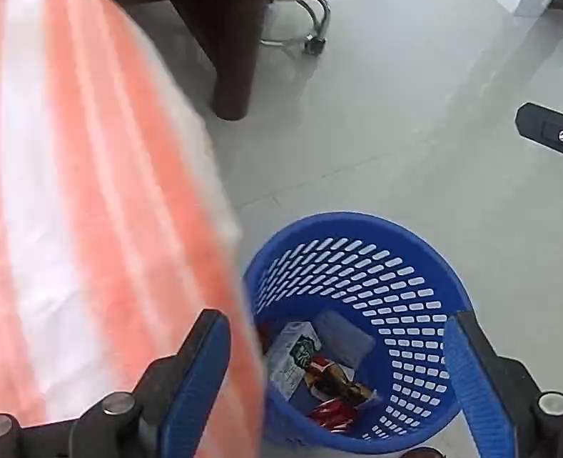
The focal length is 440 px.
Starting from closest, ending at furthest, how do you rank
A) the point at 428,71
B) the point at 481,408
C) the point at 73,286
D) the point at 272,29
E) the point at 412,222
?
1. the point at 481,408
2. the point at 73,286
3. the point at 412,222
4. the point at 272,29
5. the point at 428,71

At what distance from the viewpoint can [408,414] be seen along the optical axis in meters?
0.46

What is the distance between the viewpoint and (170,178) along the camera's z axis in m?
0.17

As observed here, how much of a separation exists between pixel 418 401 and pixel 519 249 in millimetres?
578

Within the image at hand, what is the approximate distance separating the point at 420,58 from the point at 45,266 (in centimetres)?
127.9

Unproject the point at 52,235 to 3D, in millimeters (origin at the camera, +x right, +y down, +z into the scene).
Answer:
(-84, 3, 145)

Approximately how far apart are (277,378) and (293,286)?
122mm

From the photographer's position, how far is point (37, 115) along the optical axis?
170 millimetres

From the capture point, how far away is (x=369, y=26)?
1.21m

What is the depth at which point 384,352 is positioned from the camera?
57.8 cm

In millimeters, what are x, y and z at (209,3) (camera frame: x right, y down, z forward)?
(-144, -414, 732)

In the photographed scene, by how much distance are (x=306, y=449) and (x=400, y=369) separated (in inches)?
6.94

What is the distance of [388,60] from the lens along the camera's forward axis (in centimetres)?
113.4

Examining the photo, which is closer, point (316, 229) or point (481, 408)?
point (481, 408)

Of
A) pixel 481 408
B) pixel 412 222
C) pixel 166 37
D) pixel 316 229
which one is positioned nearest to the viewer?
pixel 481 408

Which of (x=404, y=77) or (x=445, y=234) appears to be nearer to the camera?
(x=445, y=234)

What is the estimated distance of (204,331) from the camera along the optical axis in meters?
0.11

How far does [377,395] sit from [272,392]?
0.26 meters

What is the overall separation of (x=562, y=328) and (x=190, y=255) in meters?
0.92

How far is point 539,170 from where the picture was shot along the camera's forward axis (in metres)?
1.06

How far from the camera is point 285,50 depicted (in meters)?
1.02

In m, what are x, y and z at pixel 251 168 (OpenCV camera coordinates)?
(-0.056, -0.109, 0.797)

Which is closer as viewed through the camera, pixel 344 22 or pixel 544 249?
pixel 544 249
